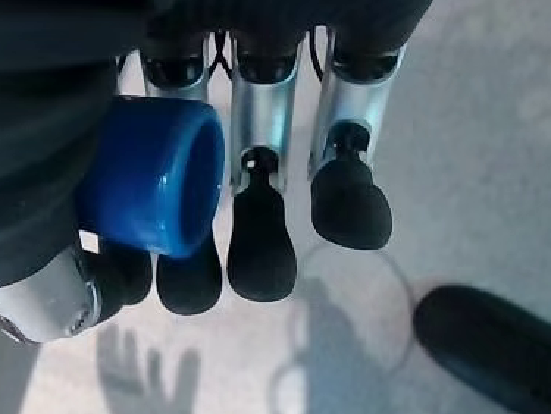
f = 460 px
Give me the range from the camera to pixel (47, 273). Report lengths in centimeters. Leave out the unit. 7.9
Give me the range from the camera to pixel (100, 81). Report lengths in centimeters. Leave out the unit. 6.4
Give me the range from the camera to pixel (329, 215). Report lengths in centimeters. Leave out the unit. 11.8
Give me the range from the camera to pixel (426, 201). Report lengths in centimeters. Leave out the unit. 43.2
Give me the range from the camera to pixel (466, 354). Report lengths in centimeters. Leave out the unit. 38.1
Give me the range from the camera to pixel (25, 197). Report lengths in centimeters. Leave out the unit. 6.5
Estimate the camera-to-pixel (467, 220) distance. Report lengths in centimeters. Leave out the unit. 42.5
